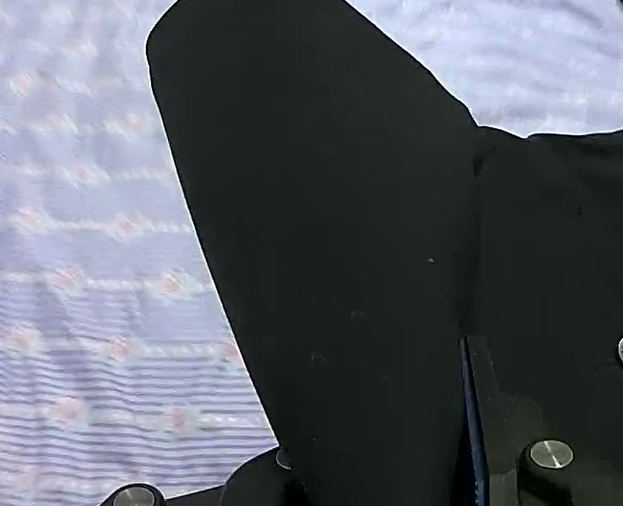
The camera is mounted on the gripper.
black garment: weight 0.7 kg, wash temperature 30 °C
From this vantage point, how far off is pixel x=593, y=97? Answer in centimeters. Somewhere near 67.0 cm.
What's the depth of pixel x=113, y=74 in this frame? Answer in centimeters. Maybe 50.3 cm.
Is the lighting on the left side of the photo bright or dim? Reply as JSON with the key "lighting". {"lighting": "bright"}
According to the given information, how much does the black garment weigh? 0.7 kg
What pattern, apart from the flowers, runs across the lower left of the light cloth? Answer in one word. Stripes
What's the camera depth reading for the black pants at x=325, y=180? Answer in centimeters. Its depth is about 12.8 cm.
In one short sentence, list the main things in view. A piece of black clothing, a pale floral cloth and parts of a dark gripper with round metal fittings are in view.
